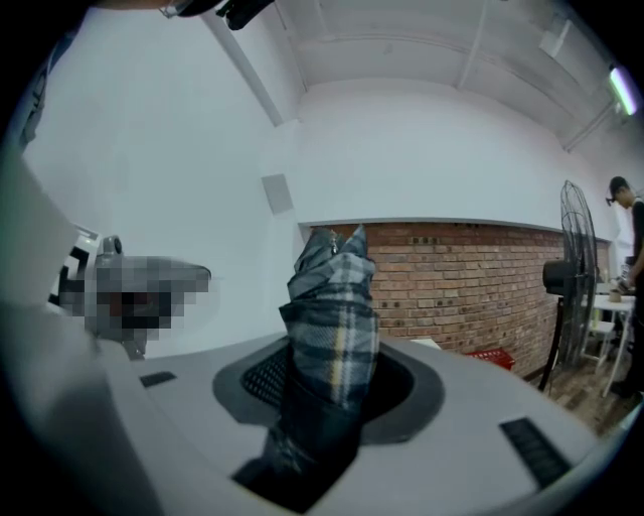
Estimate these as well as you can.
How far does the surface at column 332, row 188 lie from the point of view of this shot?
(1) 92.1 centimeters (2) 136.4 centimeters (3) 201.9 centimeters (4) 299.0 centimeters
1
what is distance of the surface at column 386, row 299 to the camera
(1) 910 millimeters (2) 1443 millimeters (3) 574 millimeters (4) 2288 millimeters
1
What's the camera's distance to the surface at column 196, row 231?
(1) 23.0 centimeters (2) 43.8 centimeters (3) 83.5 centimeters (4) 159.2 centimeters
2
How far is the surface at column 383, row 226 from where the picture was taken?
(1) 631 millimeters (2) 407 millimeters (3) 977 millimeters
3
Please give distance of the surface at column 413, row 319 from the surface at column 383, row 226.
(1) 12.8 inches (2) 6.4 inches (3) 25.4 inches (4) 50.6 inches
3
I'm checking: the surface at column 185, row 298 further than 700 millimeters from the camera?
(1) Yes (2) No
2
